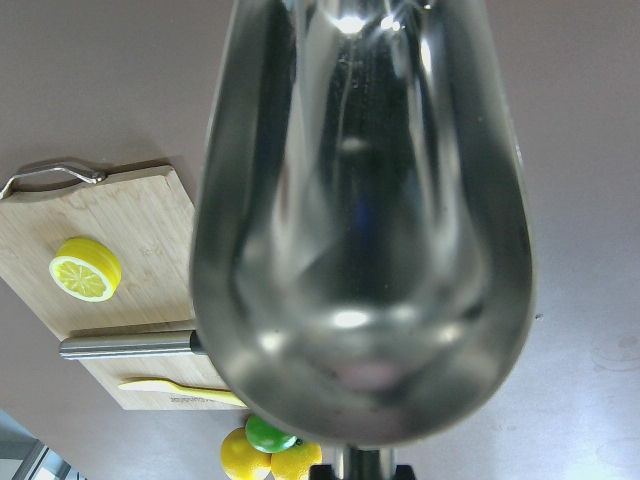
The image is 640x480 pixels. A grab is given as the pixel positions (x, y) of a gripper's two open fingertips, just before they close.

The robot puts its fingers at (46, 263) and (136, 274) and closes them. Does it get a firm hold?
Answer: Yes

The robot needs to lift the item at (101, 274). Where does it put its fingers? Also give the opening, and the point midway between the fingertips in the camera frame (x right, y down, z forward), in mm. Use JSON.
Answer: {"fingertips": [[49, 241], [128, 291]], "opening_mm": 82, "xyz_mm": [-215, 27, 430]}

